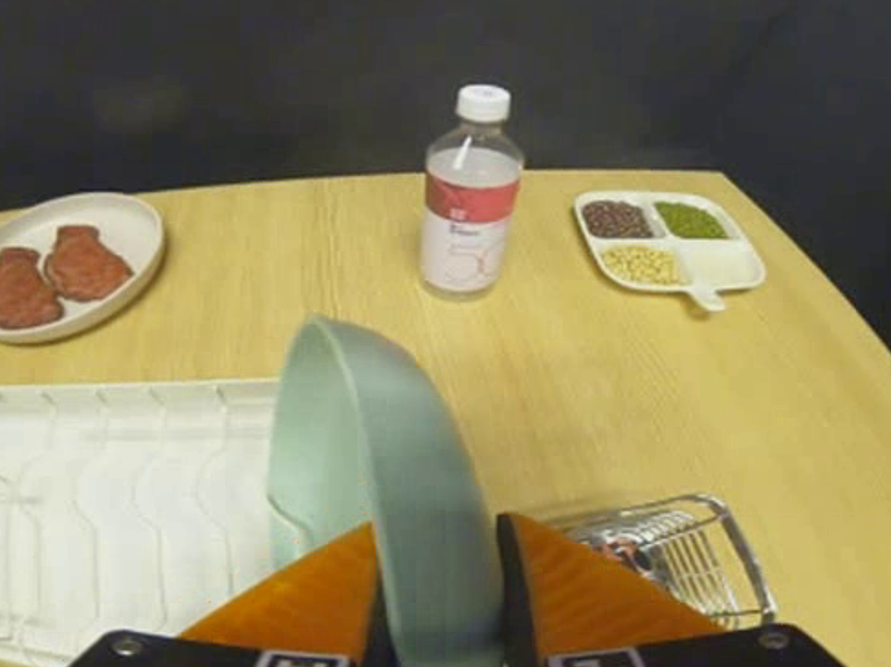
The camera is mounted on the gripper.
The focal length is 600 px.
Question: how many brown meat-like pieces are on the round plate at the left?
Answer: There are two pieces on the plate.

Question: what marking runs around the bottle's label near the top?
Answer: a red band

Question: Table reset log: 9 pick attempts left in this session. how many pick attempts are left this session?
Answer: There are 9 pick attempts left.

Question: How much is the width of the bottle near (472, 195) (inches)?
Answer: 2.4 inches

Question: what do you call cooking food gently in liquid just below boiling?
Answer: simmering

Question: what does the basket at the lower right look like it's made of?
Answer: It looks like shiny metal wire.

